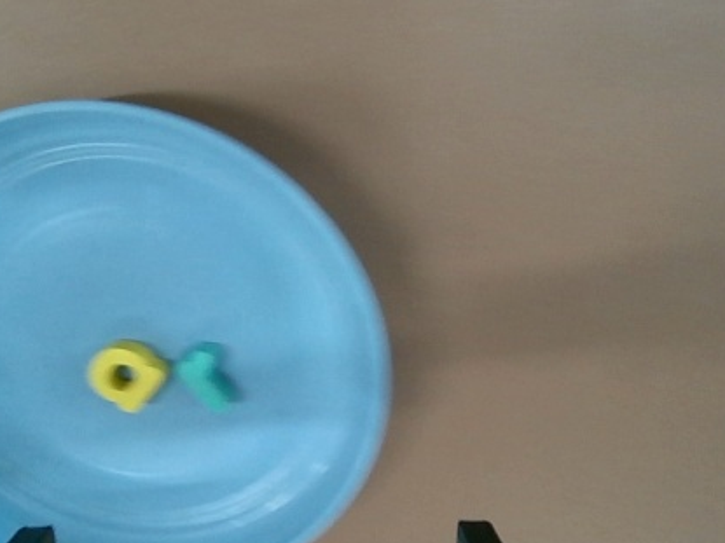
Give me the range from the camera to the point at <297, 60>.
22.6 centimeters
Estimate the distance from the camera to the point at <701, 411>.
27.6 centimeters
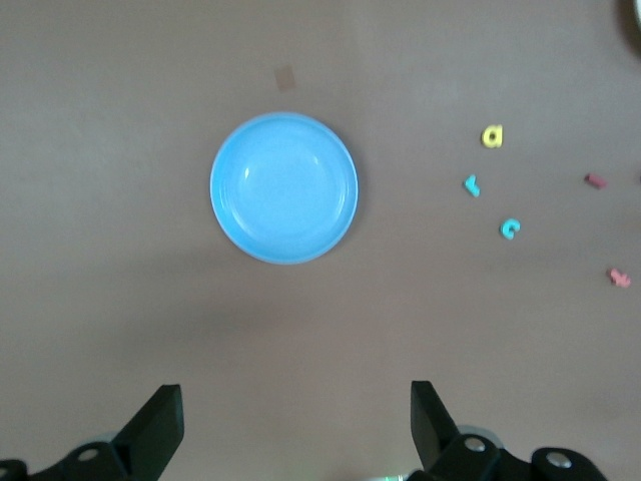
Give me the range from the camera to the point at <286, 85>.
51.3 centimeters
Estimate the distance from the camera to the point at <366, 226>.
55.2 centimeters
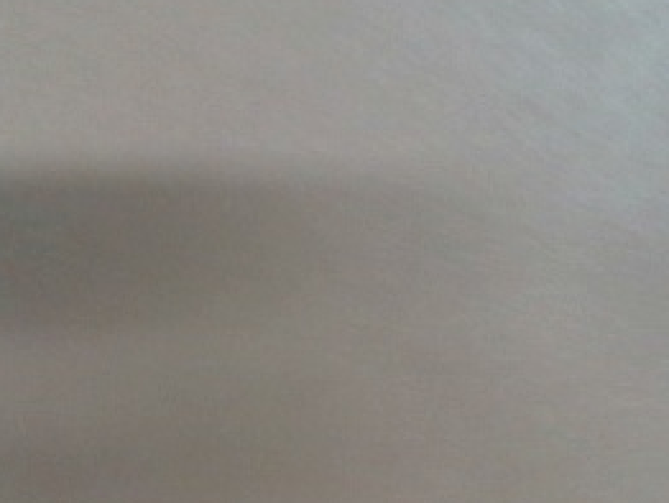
Give me the range from the camera to the point at <21, 197>.
18.8 centimeters
Estimate the distance from the camera to the point at <164, 116>.
18.6 centimeters
